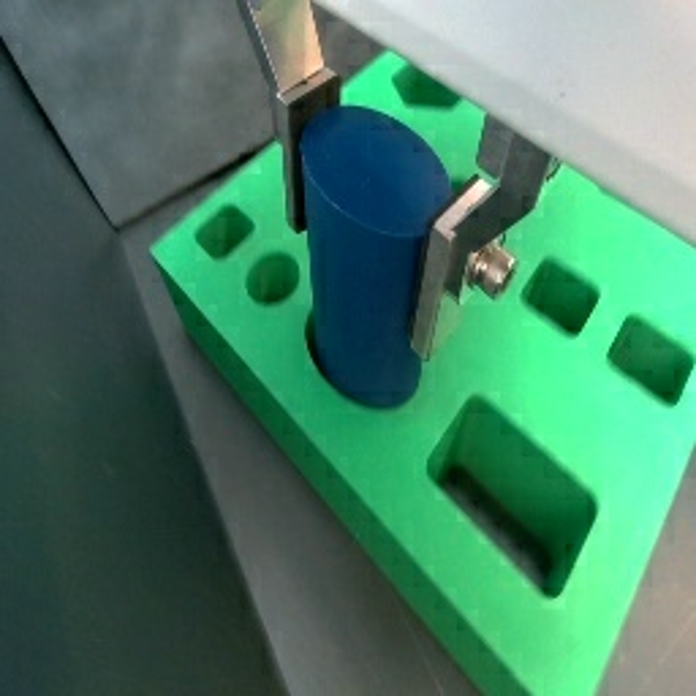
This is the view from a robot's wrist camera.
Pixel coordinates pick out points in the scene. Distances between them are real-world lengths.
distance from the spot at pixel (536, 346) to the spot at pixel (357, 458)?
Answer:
8.2 cm
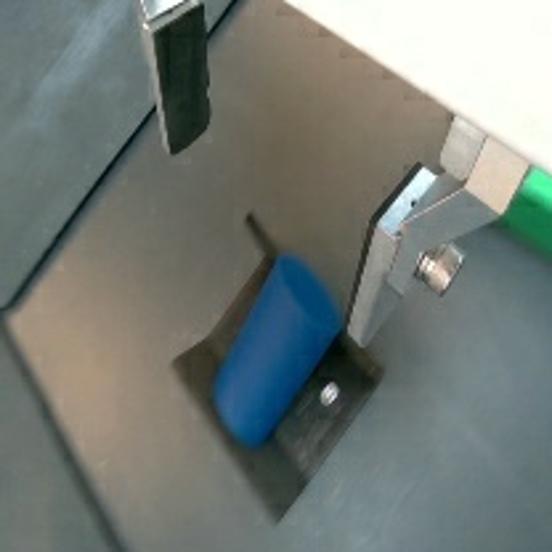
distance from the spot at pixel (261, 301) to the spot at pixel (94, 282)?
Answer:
20.0 cm
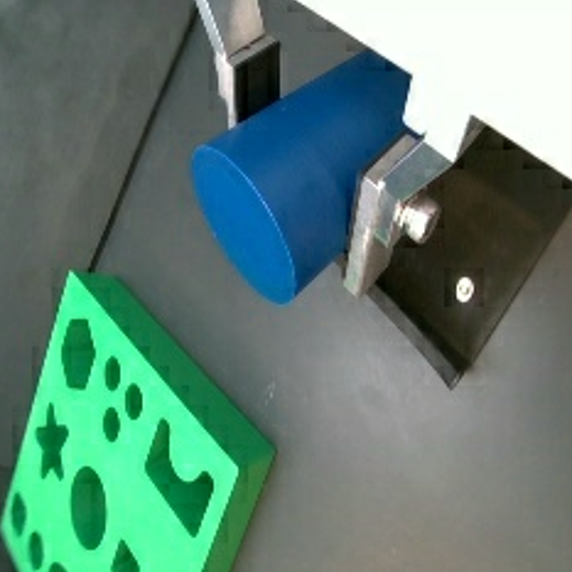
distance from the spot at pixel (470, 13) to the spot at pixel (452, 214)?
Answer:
18.6 cm
